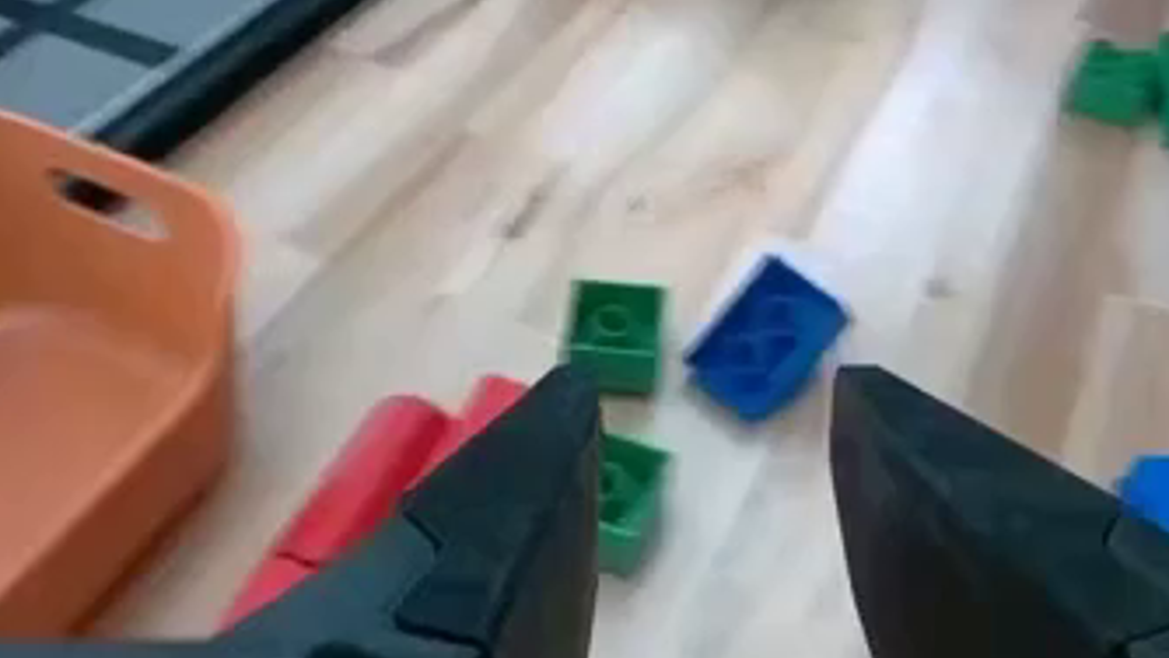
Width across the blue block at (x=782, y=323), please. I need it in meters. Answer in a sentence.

To grasp the blue block at (x=782, y=323), the gripper must open about 0.05 m.

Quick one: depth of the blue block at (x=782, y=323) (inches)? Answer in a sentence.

From the lens, the blue block at (x=782, y=323) is about 15 in away.

